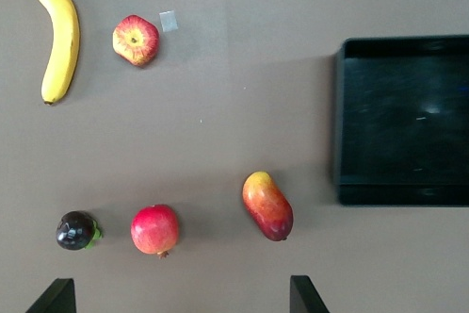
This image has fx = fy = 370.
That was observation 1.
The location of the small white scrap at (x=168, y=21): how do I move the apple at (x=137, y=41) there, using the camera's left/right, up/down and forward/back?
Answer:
4.0 centimetres to the right, 4.5 centimetres up, 4.7 centimetres forward.
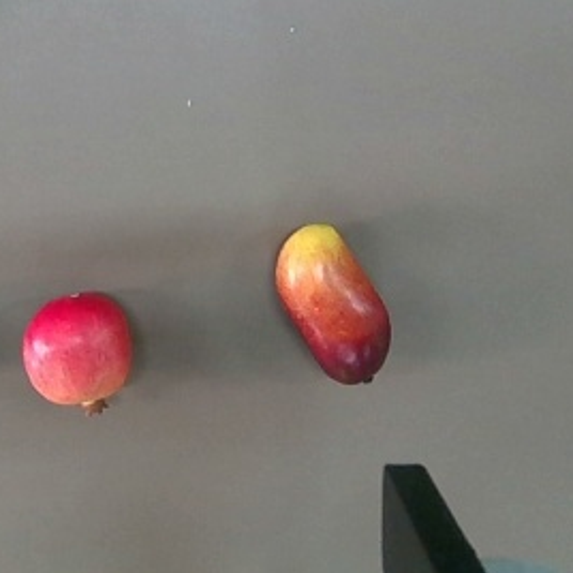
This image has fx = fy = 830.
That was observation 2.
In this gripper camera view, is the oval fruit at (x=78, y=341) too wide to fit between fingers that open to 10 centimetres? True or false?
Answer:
False.
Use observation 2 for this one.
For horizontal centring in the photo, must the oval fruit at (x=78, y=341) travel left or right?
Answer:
Right.
